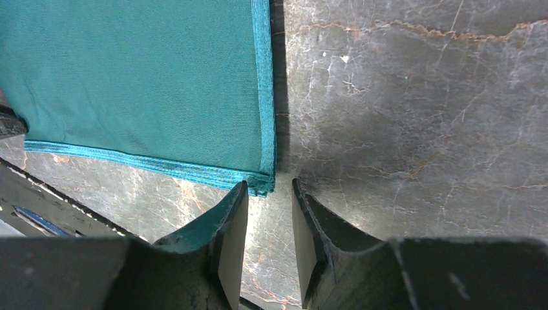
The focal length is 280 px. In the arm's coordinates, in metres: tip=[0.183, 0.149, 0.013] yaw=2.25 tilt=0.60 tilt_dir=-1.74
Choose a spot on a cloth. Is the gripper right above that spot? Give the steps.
Cloth: at (136, 77)
Going straight down, the gripper lands at: (272, 184)
Error right in the image ≈ -0.089 m
Error up in the image ≈ 0.050 m
Image right, in the arm's axes = (cos(yaw), sin(yaw)) = (cos(2.25), sin(2.25)) = (-0.628, 0.778)
Image up, in the arm's axes = (-sin(yaw), cos(yaw)) = (-0.778, -0.628)
Move = error right · image right + error up · image up = -0.089 · (-0.628, 0.778) + 0.050 · (-0.778, -0.628) = (0.017, -0.101) m
New position = tip + move = (0.183, 0.149) + (0.017, -0.101) = (0.200, 0.048) m
Distance to move = √(0.017² + (-0.101)²) = 0.102 m
Lined up (within 0.02 m)? 0.102 ≥ 0.02, so no
